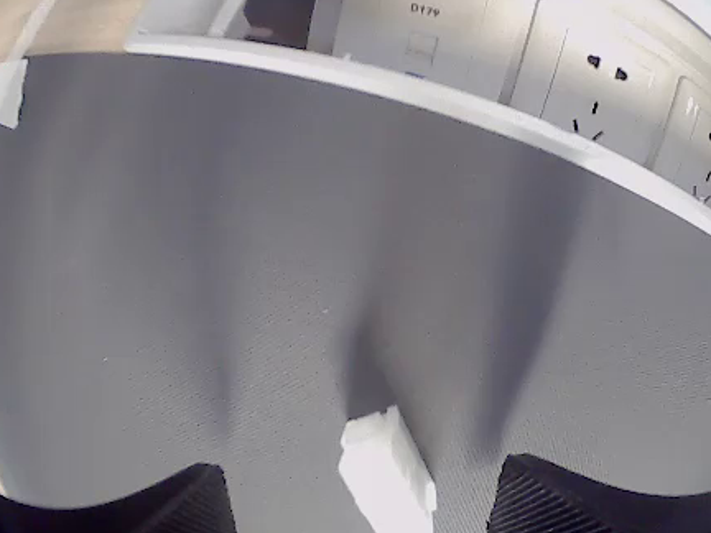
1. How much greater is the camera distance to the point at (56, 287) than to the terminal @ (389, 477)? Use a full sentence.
Measured from the camera, the point at (56, 287) sits behind the terminal @ (389, 477) by 1.2 inches.
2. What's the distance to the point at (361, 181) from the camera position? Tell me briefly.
The point at (361, 181) sits 3.7 inches from the camera.
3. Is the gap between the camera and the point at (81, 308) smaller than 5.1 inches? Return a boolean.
True
